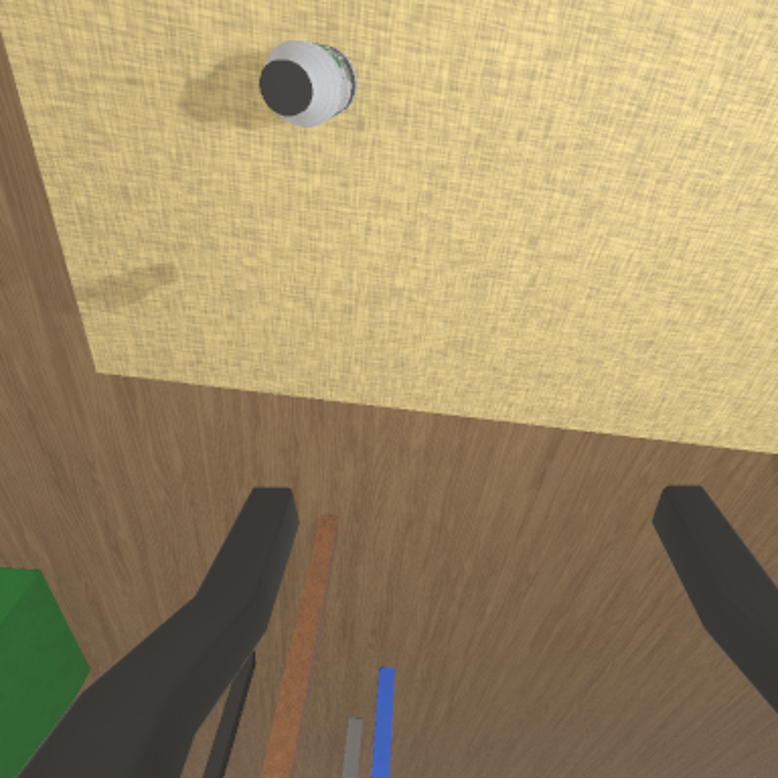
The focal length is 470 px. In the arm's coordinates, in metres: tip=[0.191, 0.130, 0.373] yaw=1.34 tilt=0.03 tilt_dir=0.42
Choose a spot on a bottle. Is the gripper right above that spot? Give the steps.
Bottle: at (296, 88)
Going straight down, the gripper lands at: (437, 172)
Error right in the picture ≈ -0.090 m
Error up in the picture ≈ 0.077 m
Picture right, in the arm's axes = (cos(yaw), sin(yaw)) = (cos(1.34), sin(1.34)) = (0.229, 0.973)
Picture up, in the arm's axes = (-sin(yaw), cos(yaw)) = (-0.973, 0.229)
Move = error right × picture right + error up × picture up = -0.090 × (0.229, 0.973) + 0.077 × (-0.973, 0.229) = (-0.096, -0.070) m
Target = tip + move = (0.191, 0.130) + (-0.096, -0.070) = (0.095, 0.060) m
Distance to move = √((-0.096)² + (-0.070)²) = 0.119 m
Lined up (within 0.02 m)? 0.119 ≥ 0.02, so no
